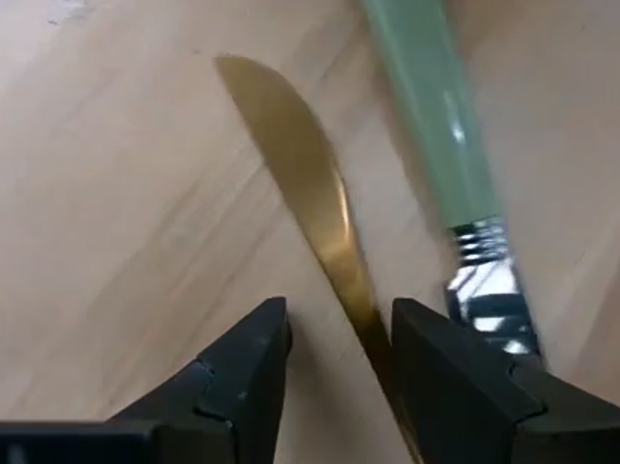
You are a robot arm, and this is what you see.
Should the TCP slide left or right to align with the green-handled knife seen at column 432, row 127?
right
Say the depth of the gold-bladed knife seen at column 319, row 247. I need it in centimetres.
10.2 cm
Looking at the image, how far left or right of the fingertips is the gold-bladed knife seen at column 319, row 247, in centimetres?
left: 0.6 cm
distance camera the green-handled knife seen at column 432, row 127
I need it in centimetres.
10.2 cm
In the camera on the hand, the green-handled knife seen at column 432, row 127 is how much up or down from the gripper center line, in centimetres?
up: 4.2 cm
In the image, to point at the gold-bladed knife seen at column 319, row 247, up or down for the end effector?
up
